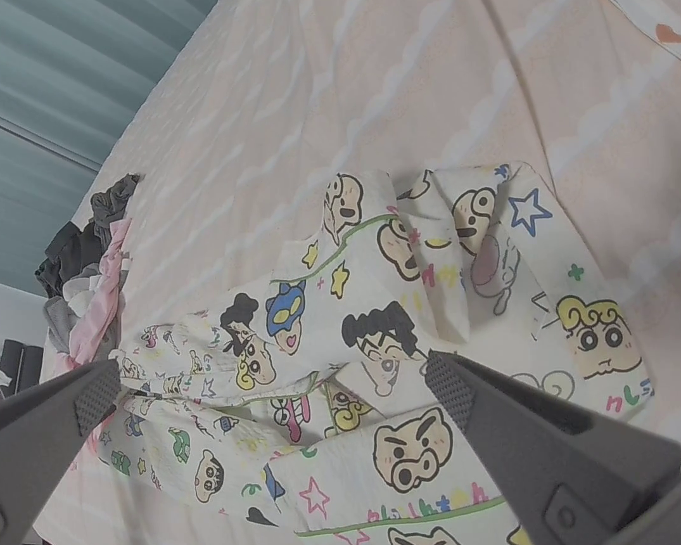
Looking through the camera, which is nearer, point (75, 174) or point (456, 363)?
point (456, 363)

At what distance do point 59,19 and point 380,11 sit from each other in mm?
1489

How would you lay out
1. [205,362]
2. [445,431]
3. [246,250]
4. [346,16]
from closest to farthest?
[445,431] → [346,16] → [205,362] → [246,250]

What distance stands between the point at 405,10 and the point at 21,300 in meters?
3.136

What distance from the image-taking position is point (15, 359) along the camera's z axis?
172.4 centimetres

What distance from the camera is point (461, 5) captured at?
17.9 centimetres

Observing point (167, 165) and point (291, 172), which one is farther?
point (167, 165)

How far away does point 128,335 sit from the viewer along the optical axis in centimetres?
48.9

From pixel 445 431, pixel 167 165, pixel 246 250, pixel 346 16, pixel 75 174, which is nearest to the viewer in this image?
pixel 445 431

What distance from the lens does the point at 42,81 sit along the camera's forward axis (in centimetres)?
90.4

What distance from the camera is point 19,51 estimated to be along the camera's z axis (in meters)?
0.744

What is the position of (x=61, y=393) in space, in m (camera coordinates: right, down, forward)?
(-0.060, 0.031, 0.057)

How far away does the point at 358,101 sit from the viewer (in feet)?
0.829

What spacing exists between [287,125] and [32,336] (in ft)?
9.472

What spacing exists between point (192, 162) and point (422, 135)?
0.426 meters

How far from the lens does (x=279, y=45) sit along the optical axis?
365mm

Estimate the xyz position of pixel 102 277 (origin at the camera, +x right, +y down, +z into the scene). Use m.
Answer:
(-0.467, 0.029, 0.549)

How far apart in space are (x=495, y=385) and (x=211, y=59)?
81.5cm

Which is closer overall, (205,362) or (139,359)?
(205,362)

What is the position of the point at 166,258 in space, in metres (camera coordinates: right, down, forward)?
(-0.265, -0.013, 0.463)

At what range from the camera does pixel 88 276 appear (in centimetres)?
59.3

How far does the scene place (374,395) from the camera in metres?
0.224

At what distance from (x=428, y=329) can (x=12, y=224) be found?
2433mm
